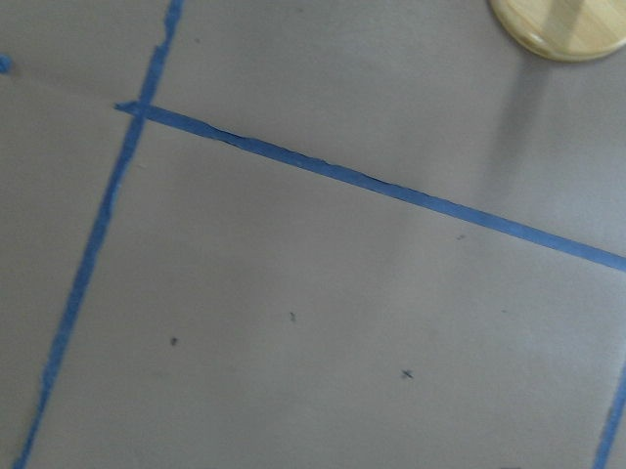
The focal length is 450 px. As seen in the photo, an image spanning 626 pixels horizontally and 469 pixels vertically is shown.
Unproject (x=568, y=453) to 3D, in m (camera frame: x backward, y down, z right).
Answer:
(-0.339, 0.167, 0.192)

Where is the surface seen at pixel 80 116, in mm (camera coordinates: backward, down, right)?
(-306, -79, -158)

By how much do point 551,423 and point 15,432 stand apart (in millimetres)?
381

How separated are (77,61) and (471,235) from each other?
0.985 ft

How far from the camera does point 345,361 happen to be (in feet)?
1.06

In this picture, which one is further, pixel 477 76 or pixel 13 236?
pixel 477 76

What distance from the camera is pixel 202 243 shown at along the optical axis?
314 mm

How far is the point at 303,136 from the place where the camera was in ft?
1.04

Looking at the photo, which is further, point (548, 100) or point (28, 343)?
point (548, 100)

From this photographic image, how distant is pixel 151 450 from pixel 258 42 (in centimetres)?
29.4

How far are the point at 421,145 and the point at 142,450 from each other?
0.953ft

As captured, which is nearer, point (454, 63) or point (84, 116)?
point (84, 116)

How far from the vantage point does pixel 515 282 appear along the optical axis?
33.3 centimetres

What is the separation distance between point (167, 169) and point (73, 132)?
67mm

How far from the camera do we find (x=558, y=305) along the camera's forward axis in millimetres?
336

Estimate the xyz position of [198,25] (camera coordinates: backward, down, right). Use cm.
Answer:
(-31.2, -14.3, -8.0)

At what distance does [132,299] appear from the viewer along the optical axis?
310 millimetres

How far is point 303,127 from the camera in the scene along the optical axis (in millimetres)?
319

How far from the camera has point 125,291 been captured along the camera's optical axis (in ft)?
1.02

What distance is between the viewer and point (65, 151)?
30.5 cm

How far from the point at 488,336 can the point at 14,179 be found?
1.145 ft
